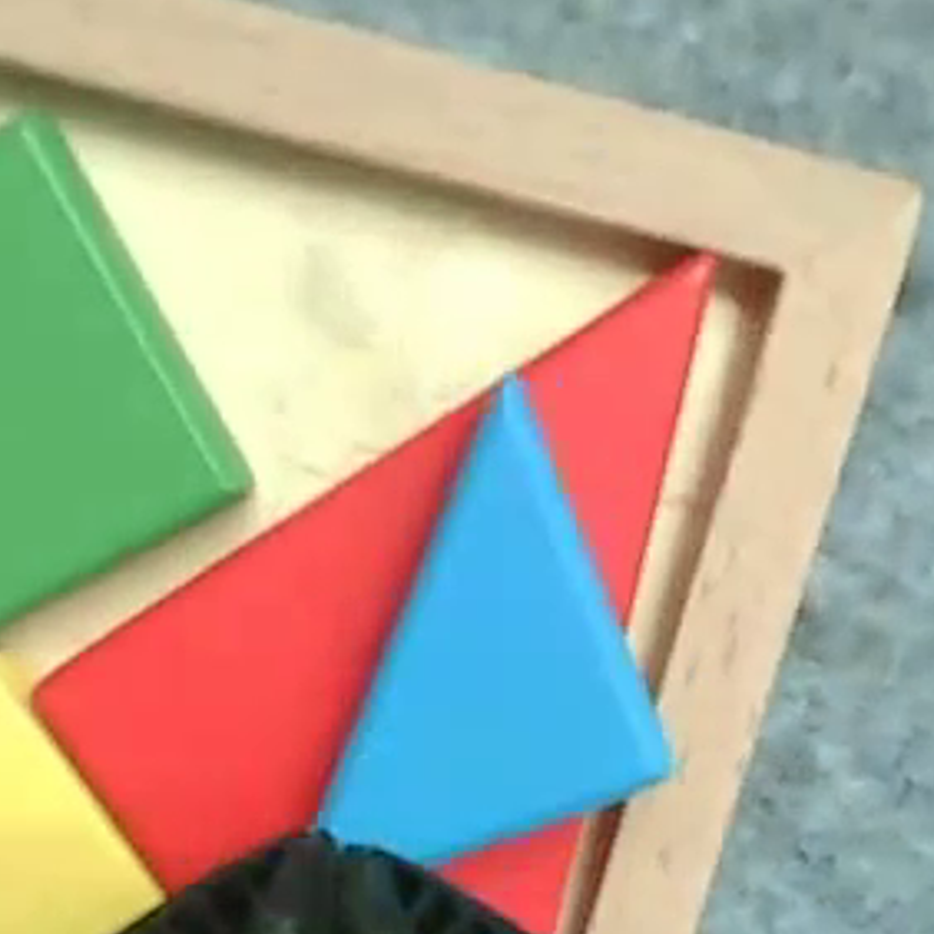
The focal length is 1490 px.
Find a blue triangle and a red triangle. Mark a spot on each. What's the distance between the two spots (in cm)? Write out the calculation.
Blue triangle: pixel (505, 723), depth ≈ 11.8 cm
Red triangle: pixel (203, 717), depth ≈ 12.7 cm
Gap across the image ≈ 2.5 cm
Depth gap = 12.7 − 11.8 = 0.9 cm
Distance = √(gap across the image² + depth gap²) = √(2.5² + 0.9²) = 2.7 cm
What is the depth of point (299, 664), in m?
0.126
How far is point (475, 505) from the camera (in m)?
0.119
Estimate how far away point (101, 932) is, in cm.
13.0
